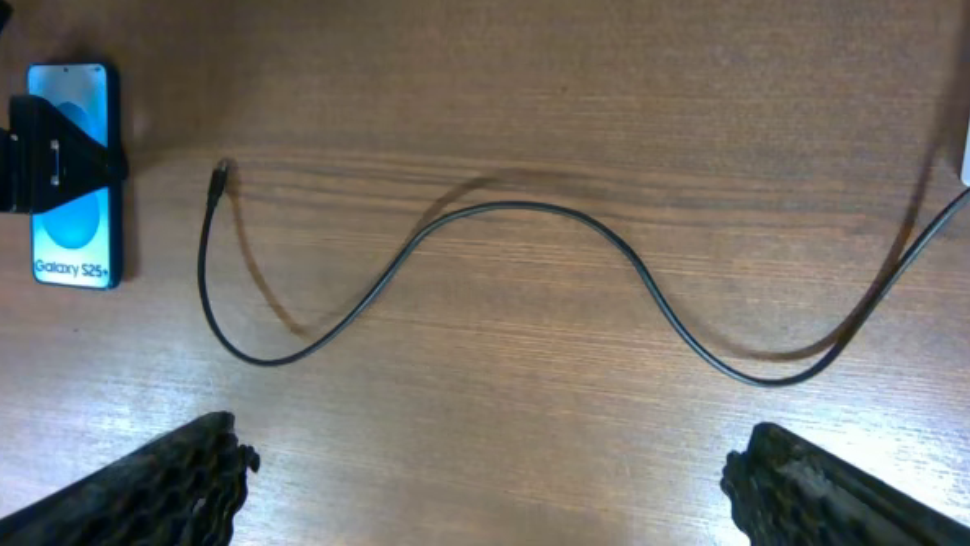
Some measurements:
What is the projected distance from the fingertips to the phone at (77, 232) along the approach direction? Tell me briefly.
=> 275 mm more.
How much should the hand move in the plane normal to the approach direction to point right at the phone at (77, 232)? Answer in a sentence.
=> Move 303 mm left and 74 mm down.
